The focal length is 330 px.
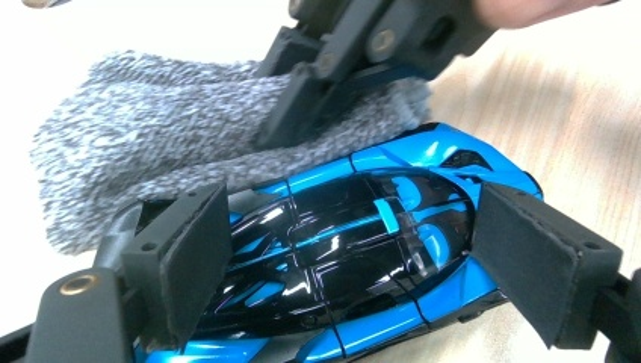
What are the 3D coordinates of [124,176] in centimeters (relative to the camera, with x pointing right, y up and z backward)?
(-6.6, 0.2, -10.9)

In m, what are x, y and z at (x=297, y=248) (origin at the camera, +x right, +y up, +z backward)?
(-0.007, -0.019, -0.093)

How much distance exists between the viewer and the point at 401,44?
0.079m

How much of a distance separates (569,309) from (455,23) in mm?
66

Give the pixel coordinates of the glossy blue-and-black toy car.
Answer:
(363, 250)

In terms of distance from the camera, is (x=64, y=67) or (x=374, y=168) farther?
(x=64, y=67)

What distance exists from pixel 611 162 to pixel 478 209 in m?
0.095

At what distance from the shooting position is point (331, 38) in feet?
0.319

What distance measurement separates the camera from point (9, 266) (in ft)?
0.434

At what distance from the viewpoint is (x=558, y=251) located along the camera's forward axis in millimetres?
63

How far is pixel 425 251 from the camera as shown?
0.319 feet

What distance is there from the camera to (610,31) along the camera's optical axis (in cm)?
17.5

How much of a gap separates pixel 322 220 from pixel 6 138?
0.177 metres

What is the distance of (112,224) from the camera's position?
8.9 cm

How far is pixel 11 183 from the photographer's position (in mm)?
152

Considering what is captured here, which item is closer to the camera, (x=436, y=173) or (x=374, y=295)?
(x=374, y=295)

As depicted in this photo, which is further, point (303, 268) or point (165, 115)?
point (165, 115)

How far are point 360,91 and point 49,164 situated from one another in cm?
10.2
